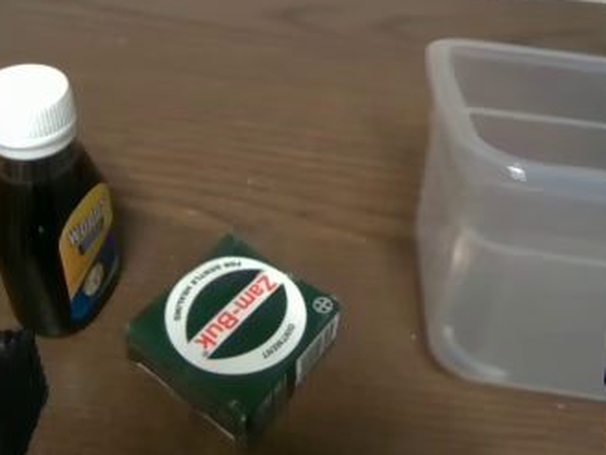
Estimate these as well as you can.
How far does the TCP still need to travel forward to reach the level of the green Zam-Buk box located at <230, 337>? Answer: 4.1 in
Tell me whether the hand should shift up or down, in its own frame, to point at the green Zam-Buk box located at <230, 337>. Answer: down
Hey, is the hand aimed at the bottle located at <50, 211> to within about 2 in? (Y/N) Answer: N
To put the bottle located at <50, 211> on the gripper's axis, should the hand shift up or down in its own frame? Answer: down
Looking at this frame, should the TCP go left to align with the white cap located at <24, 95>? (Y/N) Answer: Y
